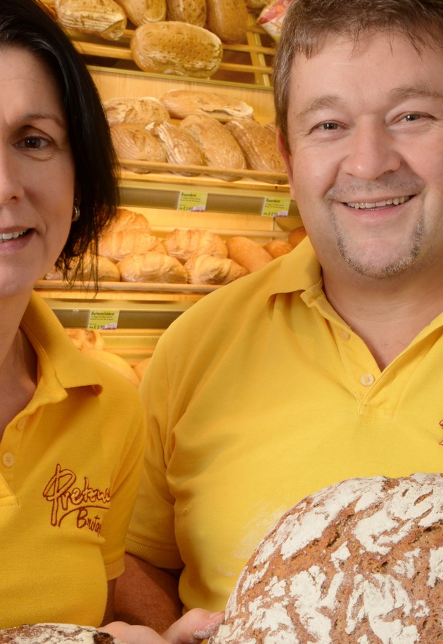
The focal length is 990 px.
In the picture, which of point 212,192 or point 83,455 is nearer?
point 83,455

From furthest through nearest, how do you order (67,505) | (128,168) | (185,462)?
(128,168), (185,462), (67,505)

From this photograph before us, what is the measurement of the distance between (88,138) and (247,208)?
1999 mm

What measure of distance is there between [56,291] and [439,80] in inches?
66.2

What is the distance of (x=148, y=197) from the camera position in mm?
3110

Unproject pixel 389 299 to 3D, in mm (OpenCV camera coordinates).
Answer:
(248, -32, 1487)

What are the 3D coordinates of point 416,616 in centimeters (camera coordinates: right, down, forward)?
(21, 31, 105)

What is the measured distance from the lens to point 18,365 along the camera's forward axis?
4.55ft

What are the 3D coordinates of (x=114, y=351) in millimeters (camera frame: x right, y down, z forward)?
(-343, 94, 3175)

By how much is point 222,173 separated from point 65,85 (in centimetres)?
192

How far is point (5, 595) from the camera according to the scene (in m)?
1.18

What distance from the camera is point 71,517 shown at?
4.24 feet

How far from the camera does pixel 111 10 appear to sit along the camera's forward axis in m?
3.19

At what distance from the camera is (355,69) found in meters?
1.42

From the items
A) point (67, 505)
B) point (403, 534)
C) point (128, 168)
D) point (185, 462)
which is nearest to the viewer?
point (403, 534)

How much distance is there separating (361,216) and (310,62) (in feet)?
0.77

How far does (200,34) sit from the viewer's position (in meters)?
3.34

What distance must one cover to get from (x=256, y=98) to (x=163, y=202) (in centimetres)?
65

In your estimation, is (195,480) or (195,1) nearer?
(195,480)

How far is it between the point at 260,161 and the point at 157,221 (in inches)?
15.3

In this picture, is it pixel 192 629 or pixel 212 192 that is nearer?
pixel 192 629

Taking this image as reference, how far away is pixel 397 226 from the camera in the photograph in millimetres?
1427

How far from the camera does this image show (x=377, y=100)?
4.67 feet
